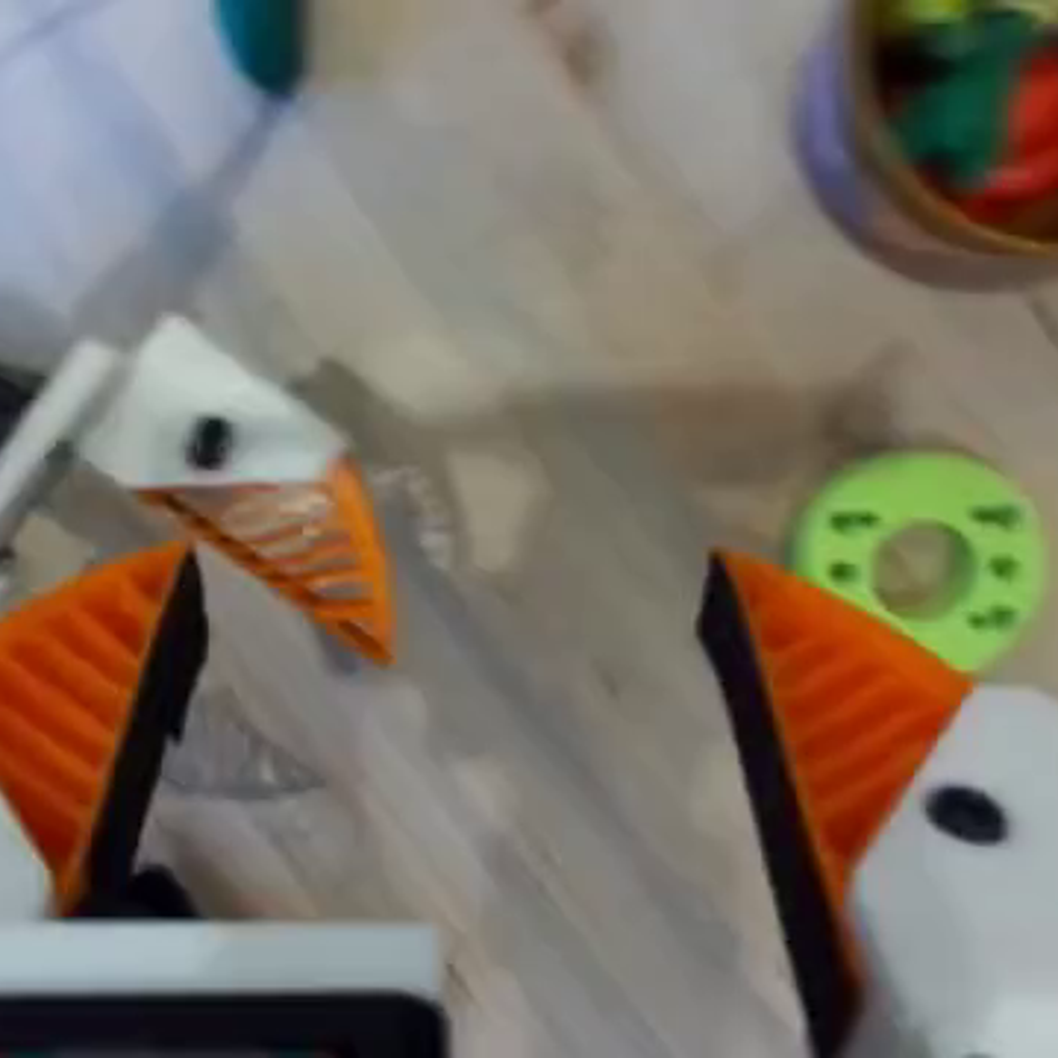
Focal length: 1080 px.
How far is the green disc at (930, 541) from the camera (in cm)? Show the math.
Actual size ≈ 8.8 cm
Edge pixels: (831, 483), (1038, 606)
Size in pixels = √((1038 − 831)² + (606 − 483)²) = 241 px
Distance from the camera = focal length × actual size / size in pixels = 1080 × 8.8 / 241 = 39.4 cm
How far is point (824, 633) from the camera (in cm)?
14.6
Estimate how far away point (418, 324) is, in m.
0.42
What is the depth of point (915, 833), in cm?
11.1
